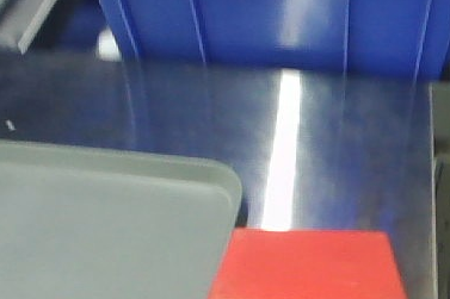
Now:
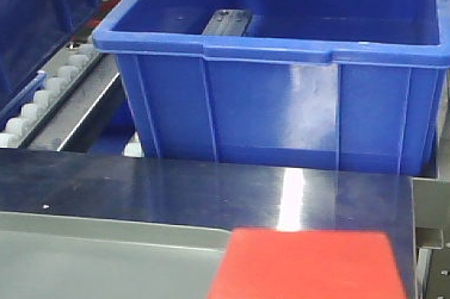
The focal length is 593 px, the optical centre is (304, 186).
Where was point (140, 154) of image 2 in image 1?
[116, 55]
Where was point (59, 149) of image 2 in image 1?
[21, 45]
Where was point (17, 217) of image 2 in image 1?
out of view
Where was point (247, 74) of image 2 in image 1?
out of view
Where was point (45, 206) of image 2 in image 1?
[10, 124]
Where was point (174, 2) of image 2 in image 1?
out of view
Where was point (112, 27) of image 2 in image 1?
out of view
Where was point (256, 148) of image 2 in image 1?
[250, 49]
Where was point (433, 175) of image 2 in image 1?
out of view
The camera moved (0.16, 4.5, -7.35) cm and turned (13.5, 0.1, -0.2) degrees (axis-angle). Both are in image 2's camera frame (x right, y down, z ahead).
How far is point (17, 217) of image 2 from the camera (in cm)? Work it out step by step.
Same point in image 1: out of view, so can't triangulate
Depth by eye ≈ 51.1 cm
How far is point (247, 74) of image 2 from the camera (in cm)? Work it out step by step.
Same point in image 1: out of view, so can't triangulate
Depth by eye ≈ 56.8 cm
